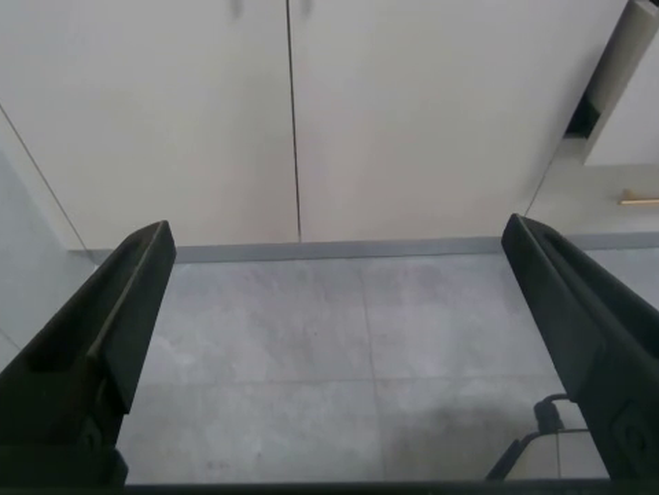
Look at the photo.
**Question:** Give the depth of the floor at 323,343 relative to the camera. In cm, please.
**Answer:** roughly 83.9 cm

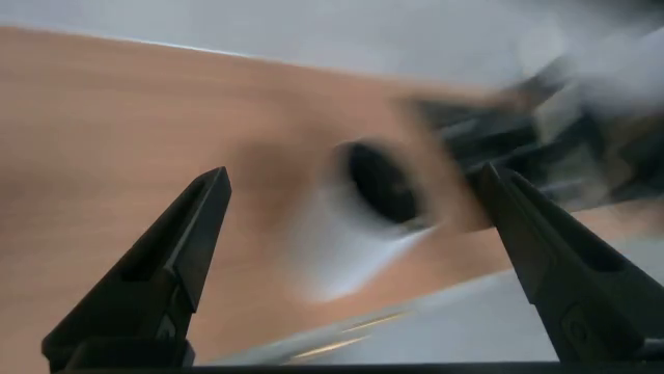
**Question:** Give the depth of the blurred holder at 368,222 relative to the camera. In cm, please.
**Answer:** roughly 38.4 cm

